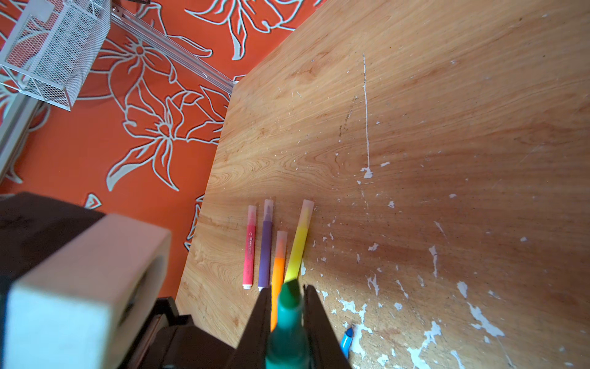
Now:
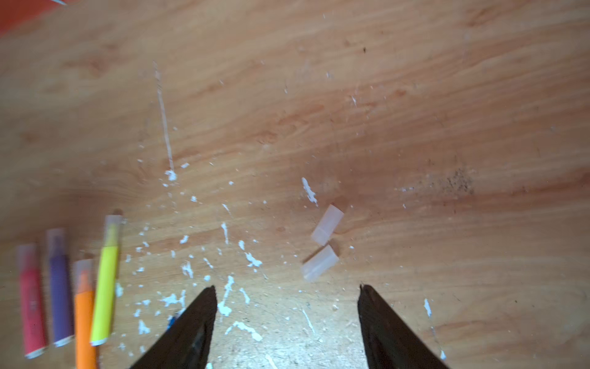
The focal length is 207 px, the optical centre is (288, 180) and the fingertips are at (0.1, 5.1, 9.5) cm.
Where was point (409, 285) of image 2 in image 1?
out of view
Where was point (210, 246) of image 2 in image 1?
[407, 269]
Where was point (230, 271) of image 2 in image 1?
[437, 317]
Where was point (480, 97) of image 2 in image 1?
out of view
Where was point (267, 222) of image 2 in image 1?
[525, 274]
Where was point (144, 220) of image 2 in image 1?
[333, 213]
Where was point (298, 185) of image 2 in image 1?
out of view
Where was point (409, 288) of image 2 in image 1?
out of view
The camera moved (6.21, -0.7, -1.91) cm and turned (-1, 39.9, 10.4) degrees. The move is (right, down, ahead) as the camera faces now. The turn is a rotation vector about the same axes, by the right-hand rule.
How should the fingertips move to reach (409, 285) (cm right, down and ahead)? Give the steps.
Match in image 1: out of view, so can't triangulate
Depth ≈ 18.3 cm
Right of the camera ≈ 10.7 cm
Down from the camera ≈ 8.7 cm
From the fingertips = (right, down, depth) − fingertips = (10.7, 8.7, 18.3) − (0.1, 5.1, 9.5) = (10.6, 3.6, 8.8) cm
Between the fingers? no
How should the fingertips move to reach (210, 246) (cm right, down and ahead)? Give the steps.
Match in image 1: (407, 269)
Lens distortion: small
With the camera's turn undone = (407, 269) rotated by (1, -39.9, -10.4) degrees = (264, 245)
Parallax in x = 264 − 210 = 54 px
Pixels from centre = 264 − 288 = -24 px
Depth = (focal length × move right − pixels from centre × move ahead) ÷ parallax = (207 × 6.21 − (-24) × (-1.91)) ÷ 54 = (1285.47 − 45.84) ÷ 54 = 1239.63 ÷ 54 = 23.0 cm
Right of the camera ≈ -8.7 cm
Down from the camera ≈ 6.9 cm
From the fingertips = (right, down, depth) − fingertips = (-8.7, 6.9, 23.0) − (0.1, 5.1, 9.5) = (-8.8, 1.8, 13.5) cm
Between the fingers? no
